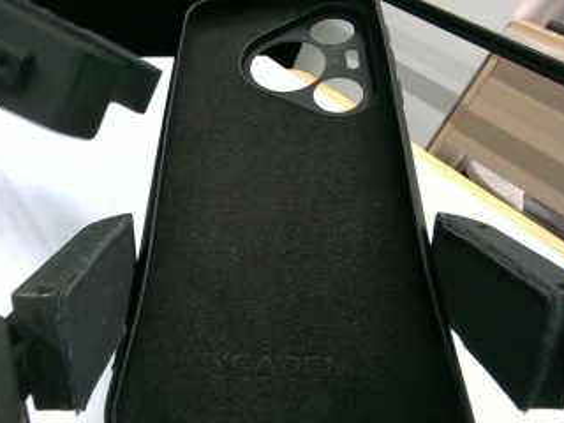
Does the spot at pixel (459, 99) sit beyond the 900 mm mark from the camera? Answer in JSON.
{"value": true}

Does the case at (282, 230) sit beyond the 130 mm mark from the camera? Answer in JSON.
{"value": false}

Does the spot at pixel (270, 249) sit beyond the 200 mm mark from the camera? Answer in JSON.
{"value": false}

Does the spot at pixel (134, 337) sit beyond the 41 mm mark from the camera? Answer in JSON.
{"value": true}

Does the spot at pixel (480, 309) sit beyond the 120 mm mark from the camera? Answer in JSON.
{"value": false}

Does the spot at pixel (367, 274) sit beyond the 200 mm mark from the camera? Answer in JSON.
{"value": false}

